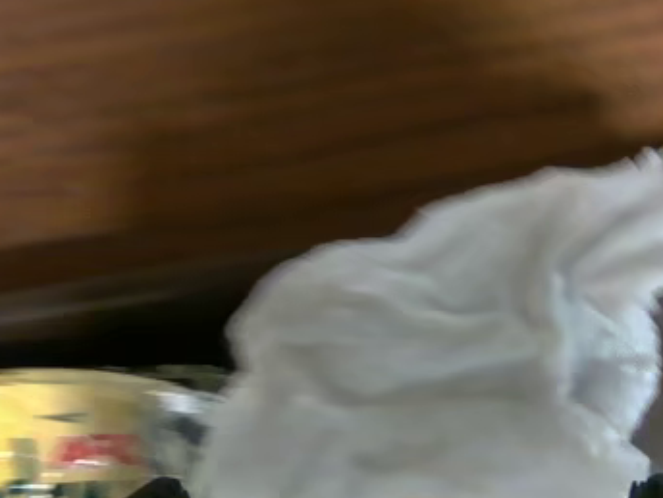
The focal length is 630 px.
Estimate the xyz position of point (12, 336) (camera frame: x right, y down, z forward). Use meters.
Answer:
(-0.064, 0.018, 0.133)

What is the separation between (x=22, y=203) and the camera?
0.14 metres

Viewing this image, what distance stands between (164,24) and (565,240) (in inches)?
3.69

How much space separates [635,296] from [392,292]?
45mm

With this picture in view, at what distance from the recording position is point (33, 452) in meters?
0.12

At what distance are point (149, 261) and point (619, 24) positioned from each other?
114 mm

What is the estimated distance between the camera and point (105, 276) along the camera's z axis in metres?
0.14

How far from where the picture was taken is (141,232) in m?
0.14

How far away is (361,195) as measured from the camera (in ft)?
0.44

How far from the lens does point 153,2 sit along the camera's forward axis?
5.49 inches

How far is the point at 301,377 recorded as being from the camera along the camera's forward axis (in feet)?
0.35

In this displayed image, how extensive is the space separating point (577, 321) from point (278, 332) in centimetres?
5.4

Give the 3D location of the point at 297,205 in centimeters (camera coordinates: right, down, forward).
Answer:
(-0.7, -0.9, 13.5)

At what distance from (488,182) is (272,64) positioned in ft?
0.17

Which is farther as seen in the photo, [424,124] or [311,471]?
[424,124]

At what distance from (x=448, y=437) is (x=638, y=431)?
0.172 feet

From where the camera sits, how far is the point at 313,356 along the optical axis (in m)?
0.11

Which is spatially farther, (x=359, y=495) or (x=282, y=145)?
(x=282, y=145)

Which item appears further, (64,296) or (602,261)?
(64,296)

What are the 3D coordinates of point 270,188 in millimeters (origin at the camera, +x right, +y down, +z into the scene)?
(-12, -13, 136)

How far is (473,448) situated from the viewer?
10.3 cm
